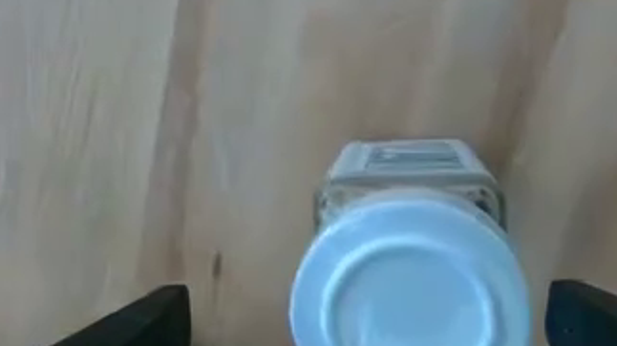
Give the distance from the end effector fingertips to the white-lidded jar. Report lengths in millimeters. 10mm
